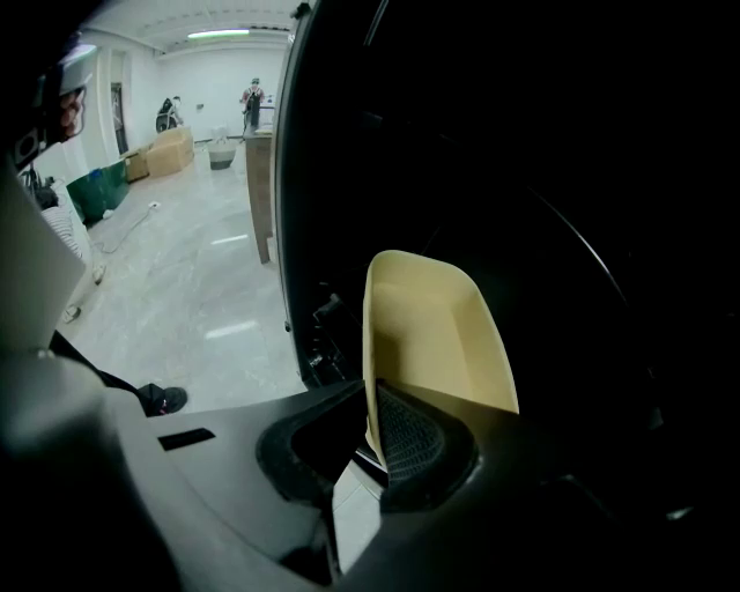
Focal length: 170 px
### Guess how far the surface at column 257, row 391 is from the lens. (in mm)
About 633 mm

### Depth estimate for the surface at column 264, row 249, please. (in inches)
About 37.1 in

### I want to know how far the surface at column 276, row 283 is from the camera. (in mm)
About 975 mm

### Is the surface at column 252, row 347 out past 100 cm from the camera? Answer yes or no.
No

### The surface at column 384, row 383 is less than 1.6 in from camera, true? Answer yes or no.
No

